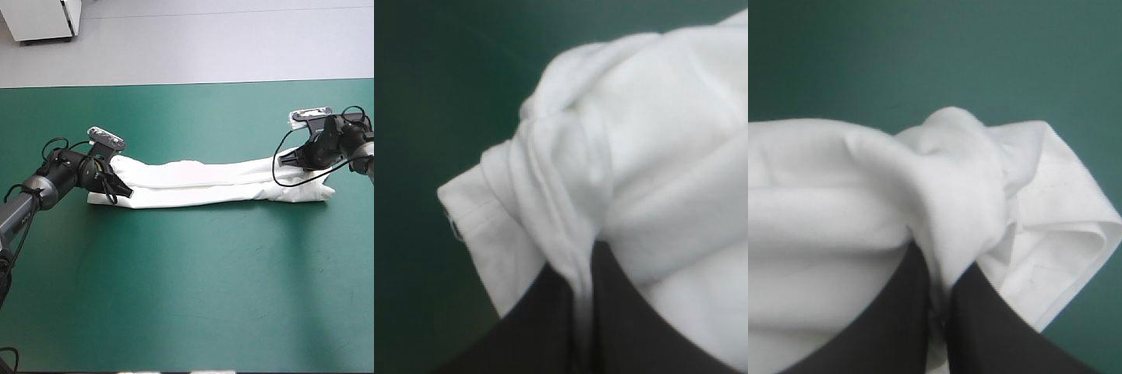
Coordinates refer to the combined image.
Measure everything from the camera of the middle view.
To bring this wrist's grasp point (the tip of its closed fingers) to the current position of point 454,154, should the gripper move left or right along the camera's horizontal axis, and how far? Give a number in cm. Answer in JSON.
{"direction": "left", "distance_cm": 5.4}

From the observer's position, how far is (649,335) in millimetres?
70

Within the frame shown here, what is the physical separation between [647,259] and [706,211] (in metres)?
0.02

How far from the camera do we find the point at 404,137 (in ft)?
0.57

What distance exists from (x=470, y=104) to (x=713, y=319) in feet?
0.41

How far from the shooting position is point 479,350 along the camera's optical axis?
67 millimetres

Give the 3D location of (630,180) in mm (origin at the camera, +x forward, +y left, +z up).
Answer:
(116, -21, 2)

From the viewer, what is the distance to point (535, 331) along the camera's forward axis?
73mm

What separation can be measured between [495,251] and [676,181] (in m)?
0.07

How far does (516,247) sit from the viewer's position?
14.0 cm

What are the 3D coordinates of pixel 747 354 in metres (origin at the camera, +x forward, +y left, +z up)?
(0.122, -0.058, -0.052)

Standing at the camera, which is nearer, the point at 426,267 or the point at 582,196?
the point at 582,196

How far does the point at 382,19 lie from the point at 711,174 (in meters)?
0.16

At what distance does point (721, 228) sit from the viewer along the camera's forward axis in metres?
0.12

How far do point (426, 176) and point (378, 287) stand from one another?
0.05 m

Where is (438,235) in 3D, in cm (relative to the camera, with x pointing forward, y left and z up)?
(16.7, 5.1, -2.0)

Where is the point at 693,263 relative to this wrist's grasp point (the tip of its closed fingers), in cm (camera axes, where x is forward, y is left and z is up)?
(0.3, -3.5, 0.1)

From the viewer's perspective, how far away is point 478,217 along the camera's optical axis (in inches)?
5.74

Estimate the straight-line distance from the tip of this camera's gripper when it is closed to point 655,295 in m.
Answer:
0.03

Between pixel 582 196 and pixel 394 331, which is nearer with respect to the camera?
pixel 582 196

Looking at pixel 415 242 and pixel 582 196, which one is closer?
pixel 582 196

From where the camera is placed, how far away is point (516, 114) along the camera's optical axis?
0.16 metres

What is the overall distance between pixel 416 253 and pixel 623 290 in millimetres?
111

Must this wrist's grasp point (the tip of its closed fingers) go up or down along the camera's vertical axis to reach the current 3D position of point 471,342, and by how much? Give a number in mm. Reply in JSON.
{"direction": "down", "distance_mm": 37}

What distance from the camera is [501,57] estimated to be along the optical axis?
0.17 m
